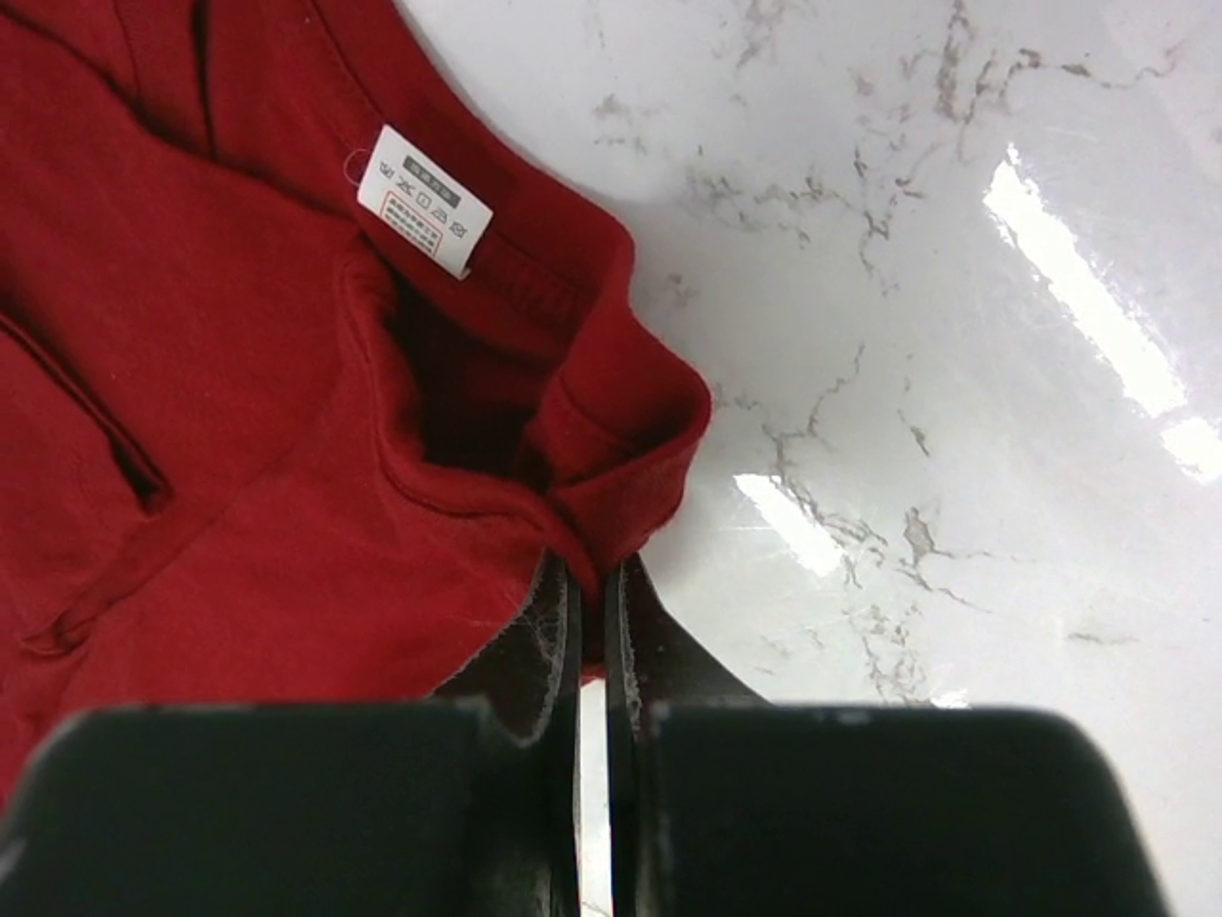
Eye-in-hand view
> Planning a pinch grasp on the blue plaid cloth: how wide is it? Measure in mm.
I can't tell, because I don't see any blue plaid cloth.
> camera to the white neck label distance pls
Measure in mm.
I'd estimate 148 mm.
